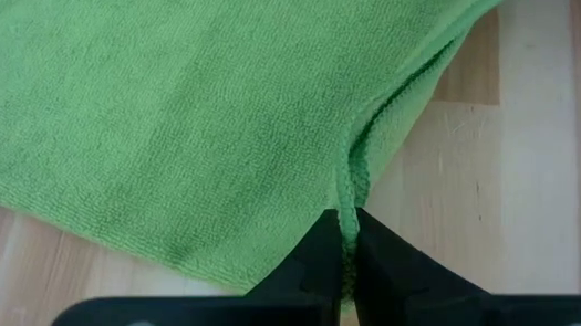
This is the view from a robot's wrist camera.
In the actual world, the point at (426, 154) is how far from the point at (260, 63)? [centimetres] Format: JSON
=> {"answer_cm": 9.1}
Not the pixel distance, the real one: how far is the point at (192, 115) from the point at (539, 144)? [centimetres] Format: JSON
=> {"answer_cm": 16.2}
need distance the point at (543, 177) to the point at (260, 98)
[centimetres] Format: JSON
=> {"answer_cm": 13.4}
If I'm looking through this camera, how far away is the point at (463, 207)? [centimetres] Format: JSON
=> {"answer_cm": 15.3}
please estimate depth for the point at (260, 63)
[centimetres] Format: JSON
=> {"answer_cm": 17.7}
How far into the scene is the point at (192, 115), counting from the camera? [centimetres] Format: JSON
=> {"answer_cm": 17.4}
